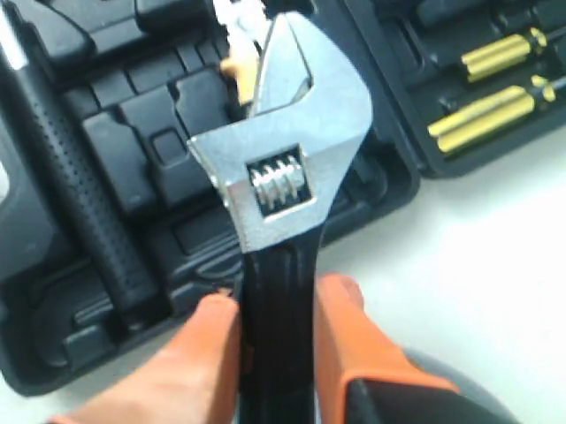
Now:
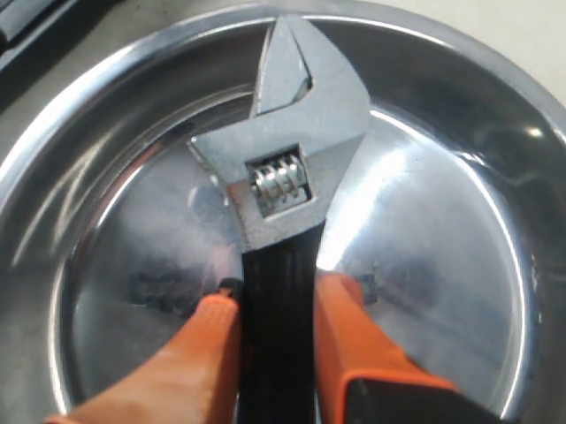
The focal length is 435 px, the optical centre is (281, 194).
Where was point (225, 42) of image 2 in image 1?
hidden
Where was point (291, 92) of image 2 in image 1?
moved
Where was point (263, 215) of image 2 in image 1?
moved
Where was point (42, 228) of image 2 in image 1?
out of view
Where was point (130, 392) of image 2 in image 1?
on the gripper
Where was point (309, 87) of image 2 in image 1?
moved
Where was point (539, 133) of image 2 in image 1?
out of view
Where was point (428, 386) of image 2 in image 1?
on the gripper
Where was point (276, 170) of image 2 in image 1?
moved
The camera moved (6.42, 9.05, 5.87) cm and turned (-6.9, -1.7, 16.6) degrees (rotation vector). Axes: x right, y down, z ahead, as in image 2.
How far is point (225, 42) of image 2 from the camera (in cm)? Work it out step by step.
Same point in image 1: hidden, so can't triangulate
Depth by eye ≈ 15.2 cm
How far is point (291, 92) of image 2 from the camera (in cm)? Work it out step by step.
Same point in image 1: it moved, so can't triangulate
Depth by eye ≈ 11.1 cm
